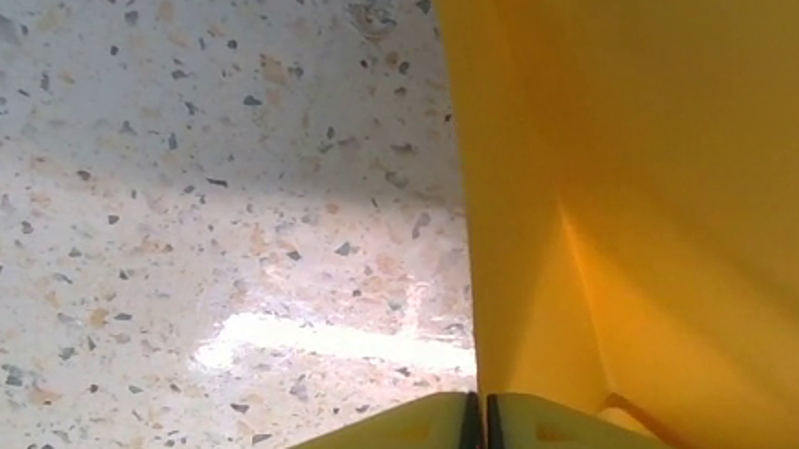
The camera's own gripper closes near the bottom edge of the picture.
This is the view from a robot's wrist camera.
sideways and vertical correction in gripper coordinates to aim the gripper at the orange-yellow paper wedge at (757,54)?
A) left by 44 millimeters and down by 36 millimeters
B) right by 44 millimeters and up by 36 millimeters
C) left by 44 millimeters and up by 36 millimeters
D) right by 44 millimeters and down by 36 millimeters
B
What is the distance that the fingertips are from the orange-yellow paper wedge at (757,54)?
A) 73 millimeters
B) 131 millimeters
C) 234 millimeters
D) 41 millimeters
A
